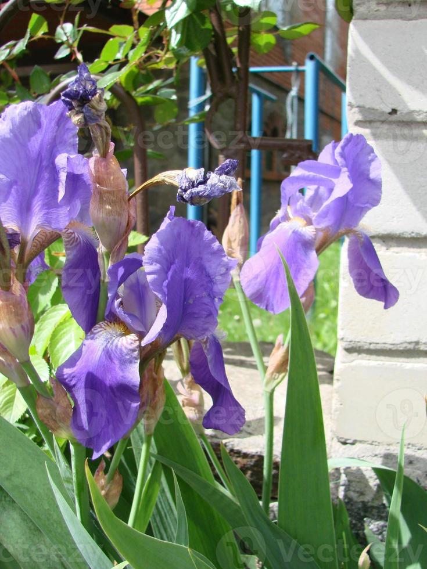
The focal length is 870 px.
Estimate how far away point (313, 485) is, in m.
0.53
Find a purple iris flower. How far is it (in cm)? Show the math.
Location: (149, 330)
Edges: (94, 457), (208, 231)
Apparent span = √((208 − 94)² + (457 − 231)²) = 253 px
Physical span ≈ 13.5 cm
Distance from the camera = focal length × physical span ÷ apparent span = 870 × 13.5 ÷ 253 = 46.4 cm
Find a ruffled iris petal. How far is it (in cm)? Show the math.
Location: (103, 386)
Edges: (94, 458), (108, 323)
Apparent span = √((108 − 94)² + (458 − 323)²) = 136 px
Physical span ≈ 7.0 cm
Distance from the camera = focal length × physical span ÷ apparent span = 870 × 7.0 ÷ 136 = 44.8 cm
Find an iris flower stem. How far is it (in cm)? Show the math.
Location: (266, 395)
Edges: (234, 272), (268, 512)
Apparent span = √((268 − 234)² + (512 − 272)²) = 242 px
Physical span ≈ 16.2 cm
Distance from the camera = focal length × physical span ÷ apparent span = 870 × 16.2 ÷ 242 = 58.2 cm
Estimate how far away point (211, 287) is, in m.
0.47
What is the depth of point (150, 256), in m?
0.45
